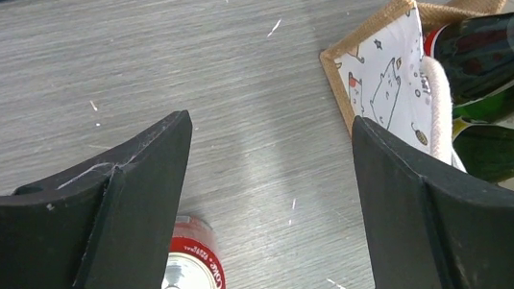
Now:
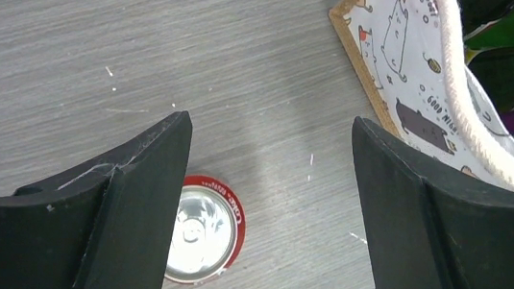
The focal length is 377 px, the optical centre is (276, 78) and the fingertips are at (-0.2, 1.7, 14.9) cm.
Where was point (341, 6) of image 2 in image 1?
[333, 50]
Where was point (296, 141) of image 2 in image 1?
[279, 185]
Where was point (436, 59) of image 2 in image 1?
[424, 132]
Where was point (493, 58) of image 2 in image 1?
[482, 136]
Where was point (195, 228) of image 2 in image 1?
out of view
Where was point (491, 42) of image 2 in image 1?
[481, 115]
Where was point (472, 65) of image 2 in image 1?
[459, 139]
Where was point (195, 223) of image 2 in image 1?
out of view
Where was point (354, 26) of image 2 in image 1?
[345, 71]
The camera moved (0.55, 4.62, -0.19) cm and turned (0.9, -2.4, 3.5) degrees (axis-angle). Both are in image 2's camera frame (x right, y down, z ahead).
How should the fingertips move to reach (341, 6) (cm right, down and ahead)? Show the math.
Match in image 1: (333, 50)
Lens distortion: small
Corrected for the turn = (333, 50) rotated by (-0.9, 2.4, -3.5) degrees = (348, 52)
Shift in y = 52 - 6 = 46 px
Pixels from centre = 52 - 78 = -26 px
Depth = (focal length · move down - pixels from centre · move ahead) / shift = (377 · 4.62 - (-26) · (-0.19)) / 46 = (1741.74 - 4.94) / 46 = 1736.8 / 46 = 37.8 cm
Right of the camera = (x - centre x) · depth / focal length = (341 - 276) · 37.8 / 377 = 6.5 cm
Down from the camera = (y - centre y) · depth / focal length = (6 - 78) · 37.8 / 377 = -7.2 cm
From the fingertips = (right, down, depth) - fingertips = (6.5, -7.2, 37.8) - (-0.2, 1.7, 14.9) = (6.7, -8.9, 22.9) cm
Between the fingers? no
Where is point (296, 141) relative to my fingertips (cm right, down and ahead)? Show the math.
Match in image 1: (279, 185)
Lens distortion: small
Corrected for the turn = (279, 185) rotated by (-0.9, 2.4, -3.5) degrees = (302, 191)
Shift in y = 191 - 141 = 50 px
Pixels from centre = 191 - 78 = 113 px
Depth = (focal length · move down - pixels from centre · move ahead) / shift = (377 · 4.62 - 113 · (-0.19)) / 50 = (1741.74 - (-21.47)) / 50 = 1763.21 / 50 = 35.3 cm
Right of the camera = (x - centre x) · depth / focal length = (296 - 276) · 35.3 / 377 = 1.9 cm
Down from the camera = (y - centre y) · depth / focal length = (141 - 78) · 35.3 / 377 = 5.9 cm
From the fingertips = (right, down, depth) - fingertips = (1.9, 5.9, 35.3) - (-0.2, 1.7, 14.9) = (2.1, 4.2, 20.4) cm
Between the fingers? no
